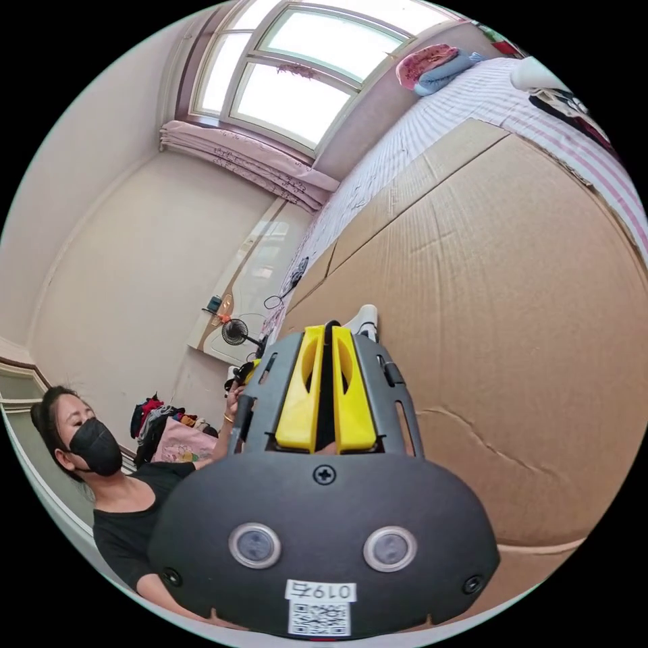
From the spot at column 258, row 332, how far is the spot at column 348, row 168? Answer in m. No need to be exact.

2.5m

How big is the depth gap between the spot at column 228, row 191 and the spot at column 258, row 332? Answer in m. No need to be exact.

0.3m

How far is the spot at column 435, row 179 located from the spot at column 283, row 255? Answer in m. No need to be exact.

2.3m

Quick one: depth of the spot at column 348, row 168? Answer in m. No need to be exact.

2.1m

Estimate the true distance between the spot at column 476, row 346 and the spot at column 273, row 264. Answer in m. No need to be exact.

2.5m

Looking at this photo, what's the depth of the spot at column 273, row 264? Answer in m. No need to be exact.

2.4m

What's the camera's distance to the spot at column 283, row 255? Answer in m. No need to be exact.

2.4m

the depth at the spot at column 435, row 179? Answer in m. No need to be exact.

0.3m

